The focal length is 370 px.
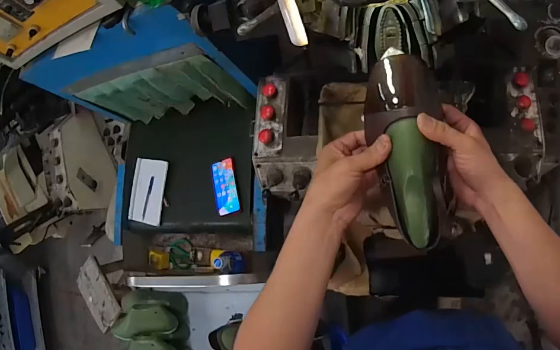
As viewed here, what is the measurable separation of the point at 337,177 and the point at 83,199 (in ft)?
4.212

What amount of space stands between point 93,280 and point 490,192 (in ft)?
5.824

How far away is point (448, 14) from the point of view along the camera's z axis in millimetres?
476

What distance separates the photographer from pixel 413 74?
1.479 ft

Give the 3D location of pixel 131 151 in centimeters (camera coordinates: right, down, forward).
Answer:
(-54.8, -9.0, 124.5)

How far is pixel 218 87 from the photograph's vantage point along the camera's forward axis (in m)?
0.927

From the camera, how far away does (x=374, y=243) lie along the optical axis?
1.838 ft

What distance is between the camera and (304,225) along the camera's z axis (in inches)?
17.88

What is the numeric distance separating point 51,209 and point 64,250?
113.6 cm

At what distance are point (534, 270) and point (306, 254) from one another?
28.5 cm

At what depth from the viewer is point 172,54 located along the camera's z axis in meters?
0.784

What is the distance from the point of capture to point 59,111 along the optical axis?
1471mm

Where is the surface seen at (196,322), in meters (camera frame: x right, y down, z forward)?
(-0.256, 0.399, 0.956)

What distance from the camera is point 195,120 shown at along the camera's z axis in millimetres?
1137

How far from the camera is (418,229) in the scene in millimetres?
411

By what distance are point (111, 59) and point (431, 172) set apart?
29.81 inches

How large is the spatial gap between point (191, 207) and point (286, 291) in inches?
29.35

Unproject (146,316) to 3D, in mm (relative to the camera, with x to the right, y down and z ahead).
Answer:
(-379, 356, 880)
